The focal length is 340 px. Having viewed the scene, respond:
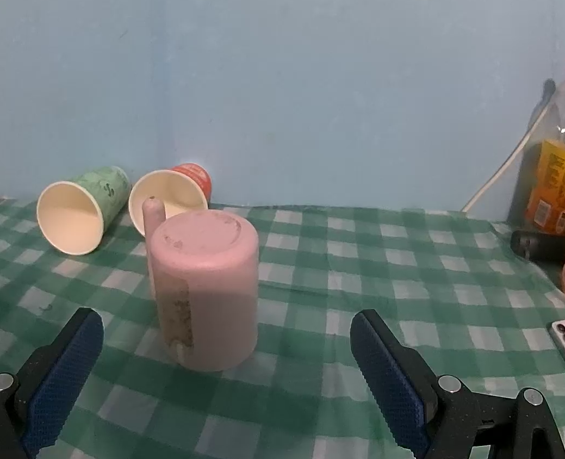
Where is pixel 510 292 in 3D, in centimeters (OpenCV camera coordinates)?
(25.4, 6.8, 30.2)

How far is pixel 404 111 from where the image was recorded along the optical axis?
0.386m

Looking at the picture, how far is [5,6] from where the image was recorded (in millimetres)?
287

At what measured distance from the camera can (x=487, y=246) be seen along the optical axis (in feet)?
1.256

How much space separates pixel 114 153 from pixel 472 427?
47.6 centimetres

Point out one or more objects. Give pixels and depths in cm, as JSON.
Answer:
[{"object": "green checked tablecloth", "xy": [350, 284], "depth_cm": 31.4}, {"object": "pink mug", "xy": [206, 292], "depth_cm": 18.3}]

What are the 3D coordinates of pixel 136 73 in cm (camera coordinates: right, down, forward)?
(-17.9, -19.9, 36.3)

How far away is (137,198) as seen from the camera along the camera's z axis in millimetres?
339

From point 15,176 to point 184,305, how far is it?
47.6 centimetres

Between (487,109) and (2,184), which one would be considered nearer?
(487,109)

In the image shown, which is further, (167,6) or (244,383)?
(167,6)

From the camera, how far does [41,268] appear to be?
29.0cm

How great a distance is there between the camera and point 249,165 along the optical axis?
426 mm

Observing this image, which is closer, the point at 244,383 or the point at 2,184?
the point at 244,383

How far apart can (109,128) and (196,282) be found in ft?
1.088

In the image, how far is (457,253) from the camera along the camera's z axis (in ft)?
1.212

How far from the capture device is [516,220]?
1.457 ft

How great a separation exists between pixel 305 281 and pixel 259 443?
16.7 cm
